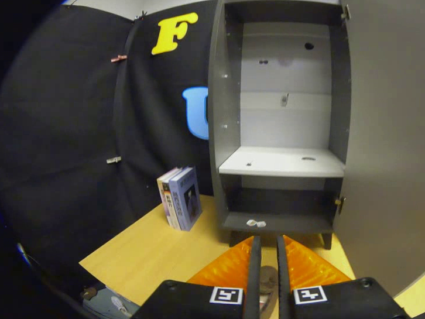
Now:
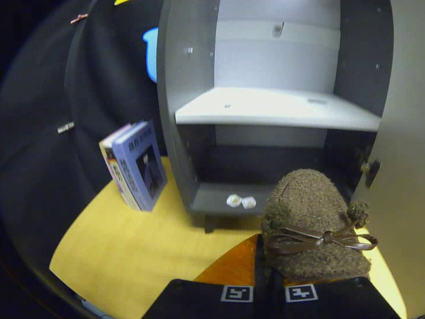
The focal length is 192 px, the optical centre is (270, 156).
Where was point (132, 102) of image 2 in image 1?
[174, 148]
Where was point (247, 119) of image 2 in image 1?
[259, 172]
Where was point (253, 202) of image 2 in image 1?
[264, 224]
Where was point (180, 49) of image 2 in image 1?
[219, 128]
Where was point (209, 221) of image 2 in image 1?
[233, 239]
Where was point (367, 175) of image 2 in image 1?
[339, 206]
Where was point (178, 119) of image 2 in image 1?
[220, 170]
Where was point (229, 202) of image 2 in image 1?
[248, 223]
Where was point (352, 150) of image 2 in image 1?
[335, 190]
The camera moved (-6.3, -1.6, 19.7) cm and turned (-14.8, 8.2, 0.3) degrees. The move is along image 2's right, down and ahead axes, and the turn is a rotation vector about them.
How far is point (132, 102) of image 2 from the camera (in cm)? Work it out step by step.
Match in image 1: (174, 148)
Lens distortion: too large to triangulate
Depth: about 56.6 cm
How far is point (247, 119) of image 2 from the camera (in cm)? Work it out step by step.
Match in image 1: (259, 172)
Lens distortion: too large to triangulate
Depth: about 26.1 cm
